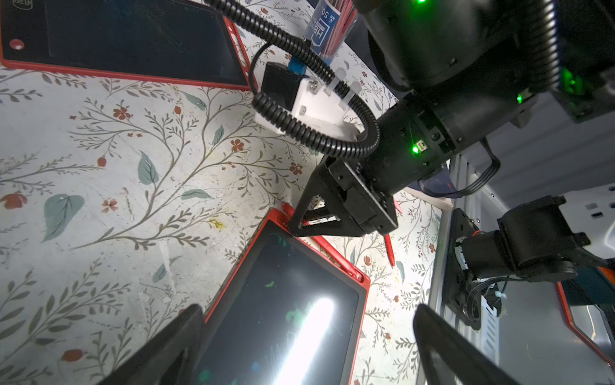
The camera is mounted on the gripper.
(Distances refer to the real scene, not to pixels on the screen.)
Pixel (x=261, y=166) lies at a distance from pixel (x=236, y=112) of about 7cm.
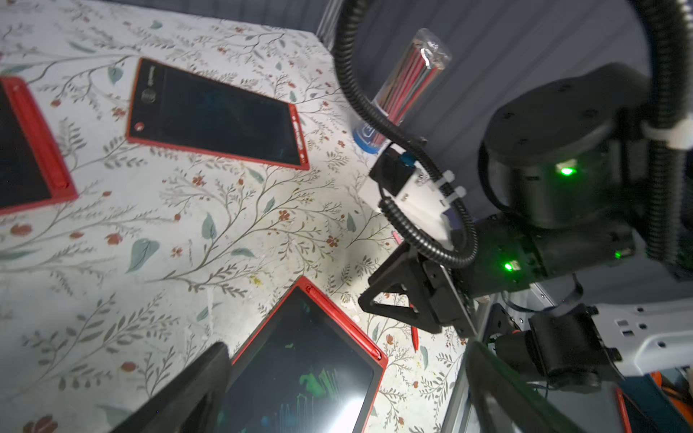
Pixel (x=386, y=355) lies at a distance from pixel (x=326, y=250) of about 14cm.
